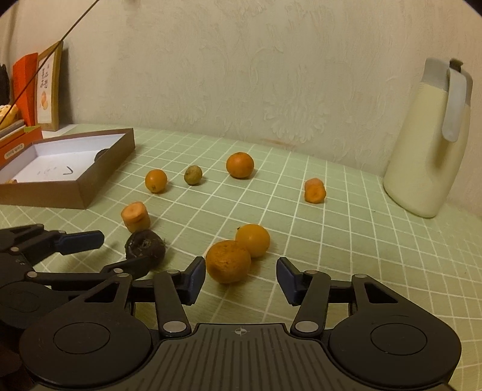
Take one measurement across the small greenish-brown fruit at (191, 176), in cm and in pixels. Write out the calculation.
Actual size ~ 2.9 cm
Edges: (188, 184), (197, 166)
Size in pixels = sqrt((197 - 188)**2 + (184 - 166)**2) = 20 px
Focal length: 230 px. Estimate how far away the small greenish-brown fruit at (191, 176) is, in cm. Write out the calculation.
Distance from the camera = focal length * actual size / size in pixels = 230 * 2.9 / 20 = 33.4 cm
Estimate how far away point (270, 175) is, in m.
0.364
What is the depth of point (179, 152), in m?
0.417
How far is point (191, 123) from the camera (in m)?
0.520
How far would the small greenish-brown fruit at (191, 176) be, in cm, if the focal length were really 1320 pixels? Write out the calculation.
Distance from the camera = focal length * actual size / size in pixels = 1320 * 2.9 / 20 = 191.4 cm
